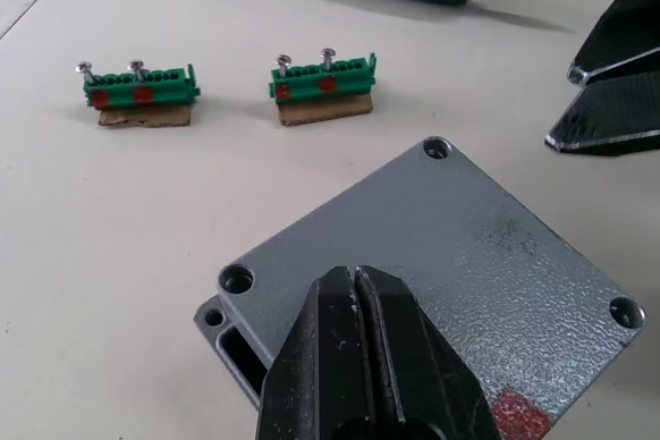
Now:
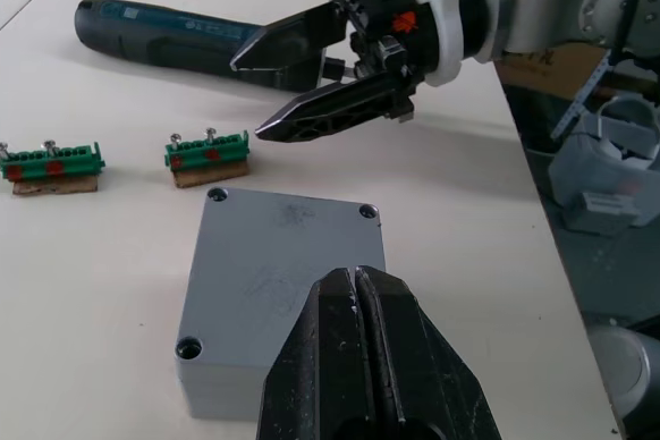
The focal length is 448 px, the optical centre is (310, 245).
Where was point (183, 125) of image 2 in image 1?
[297, 43]
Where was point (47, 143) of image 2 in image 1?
[134, 64]
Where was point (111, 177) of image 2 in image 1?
[207, 108]
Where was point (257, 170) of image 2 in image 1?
[383, 107]
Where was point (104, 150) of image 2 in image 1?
[199, 74]
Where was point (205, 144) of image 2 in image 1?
[321, 70]
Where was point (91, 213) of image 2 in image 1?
[180, 152]
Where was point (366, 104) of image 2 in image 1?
moved
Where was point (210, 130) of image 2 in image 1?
[328, 52]
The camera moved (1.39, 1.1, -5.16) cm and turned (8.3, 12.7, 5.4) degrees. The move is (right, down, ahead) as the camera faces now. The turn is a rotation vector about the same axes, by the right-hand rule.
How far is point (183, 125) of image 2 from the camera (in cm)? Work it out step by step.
In image 1: (297, 43)
Lens distortion: small
Without the rotation = (297, 43) rotated by (-8.3, -12.7, -5.4) degrees = (183, 118)
Disparity in y = 118 - 125 = -7 px, too small to triangulate
Estimated depth ≈ 28.6 cm
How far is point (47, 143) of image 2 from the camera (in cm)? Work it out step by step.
In image 1: (134, 64)
Lens distortion: small
Without the rotation = (134, 64) rotated by (-8.3, -12.7, -5.4) degrees = (3, 142)
Disparity in x = 3 - 47 = -44 px
Pixels from centre = 3 - 310 = -307 px
Depth = (focal length · move right - pixels from centre · move ahead) / disparity = (448 · 1.39 - (-307) · (-5.16)) / (-44) = (622.72 - 1584.12) / (-44) = -961.4 / (-44) = 21.8 cm
